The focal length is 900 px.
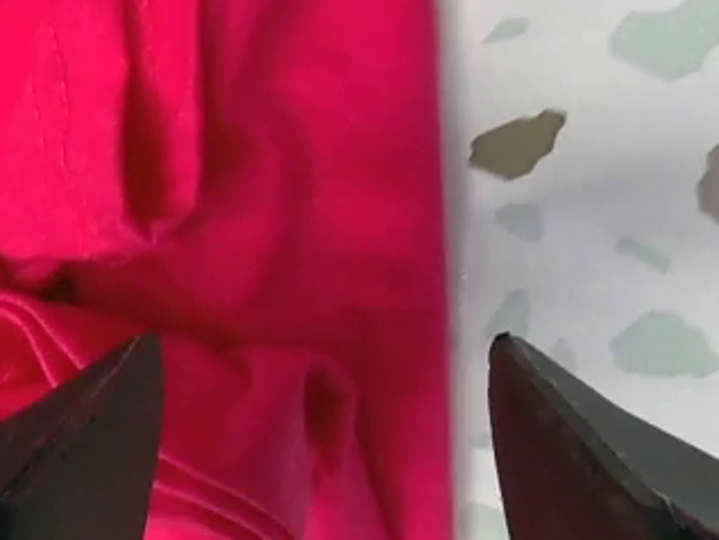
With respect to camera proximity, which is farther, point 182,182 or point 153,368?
point 182,182

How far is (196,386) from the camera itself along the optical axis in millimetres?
168

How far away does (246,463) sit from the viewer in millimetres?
163

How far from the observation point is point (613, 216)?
0.565ft

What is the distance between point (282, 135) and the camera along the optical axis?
0.578ft

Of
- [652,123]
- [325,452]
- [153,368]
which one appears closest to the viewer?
[153,368]

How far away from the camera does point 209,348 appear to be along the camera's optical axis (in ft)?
0.59

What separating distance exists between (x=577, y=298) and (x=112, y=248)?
3.66 inches

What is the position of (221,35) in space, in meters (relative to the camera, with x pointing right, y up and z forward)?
(-0.026, 0.044, 0.165)

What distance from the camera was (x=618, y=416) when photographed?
0.11 m

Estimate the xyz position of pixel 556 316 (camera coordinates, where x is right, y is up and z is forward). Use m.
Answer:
(0.040, -0.009, 0.183)

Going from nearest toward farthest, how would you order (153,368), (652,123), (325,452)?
(153,368)
(652,123)
(325,452)

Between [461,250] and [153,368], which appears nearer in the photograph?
[153,368]

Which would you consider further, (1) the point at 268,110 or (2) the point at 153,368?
(1) the point at 268,110

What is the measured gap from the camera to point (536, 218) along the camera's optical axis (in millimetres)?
177

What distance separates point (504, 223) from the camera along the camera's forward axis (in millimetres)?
179

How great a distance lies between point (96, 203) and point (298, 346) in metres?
0.05

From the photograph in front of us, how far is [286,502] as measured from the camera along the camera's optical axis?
6.57 inches

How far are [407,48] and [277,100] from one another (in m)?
0.03

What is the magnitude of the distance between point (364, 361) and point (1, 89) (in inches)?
3.74

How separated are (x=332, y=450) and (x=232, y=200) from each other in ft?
0.18

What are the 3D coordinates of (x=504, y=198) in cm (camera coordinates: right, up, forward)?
(2.9, 1.4, 17.7)
